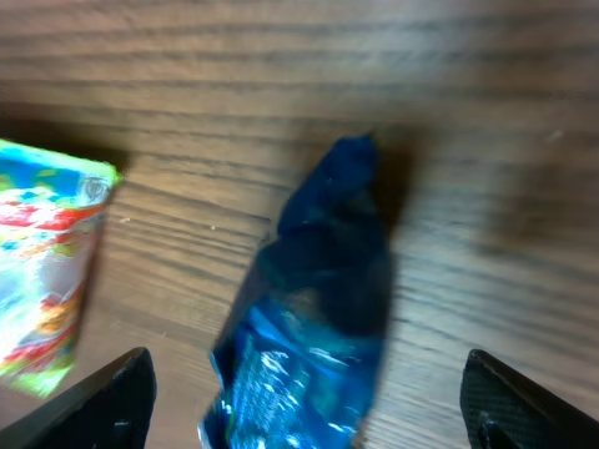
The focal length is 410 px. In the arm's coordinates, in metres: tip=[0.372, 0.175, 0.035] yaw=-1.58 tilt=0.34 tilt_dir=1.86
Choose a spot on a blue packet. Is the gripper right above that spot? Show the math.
Blue packet: at (332, 235)
Where the gripper would land: (309, 360)
Error right in the picture ≈ -0.001 m
Error up in the picture ≈ 0.023 m
Picture right, in the arm's axes = (cos(yaw), sin(yaw)) = (cos(-1.58), sin(-1.58)) = (-0.009, -1.000)
Picture up, in the arm's axes = (-sin(yaw), cos(yaw)) = (1.000, -0.009)
Move = error right × picture right + error up × picture up = -0.001 × (-0.009, -1.000) + 0.023 × (1.000, -0.009) = (0.023, 0.001) m
Goal = tip + move = (0.372, 0.175) + (0.023, 0.001) = (0.395, 0.176) m
Length of the move = √(0.023² + 0.001²) = 0.023 m
Lined up (within 0.02 m)? 0.023 ≥ 0.02, so no
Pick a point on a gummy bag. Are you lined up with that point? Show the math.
Gummy bag: at (8, 198)
Where the gripper would land: (309, 360)
Error right in the picture ≈ -0.107 m
Error up in the picture ≈ 0.019 m
Picture right, in the arm's axes = (cos(yaw), sin(yaw)) = (cos(-1.58), sin(-1.58)) = (-0.009, -1.000)
Picture up, in the arm's axes = (-sin(yaw), cos(yaw)) = (1.000, -0.009)
Move = error right × picture right + error up × picture up = -0.107 × (-0.009, -1.000) + 0.019 × (1.000, -0.009) = (0.020, 0.107) m
Goal = tip + move = (0.372, 0.175) + (0.020, 0.107) = (0.392, 0.282) m
Length of the move = √(0.020² + 0.107²) = 0.109 m
Lined up (within 0.02 m)? 0.109 ≥ 0.02, so no
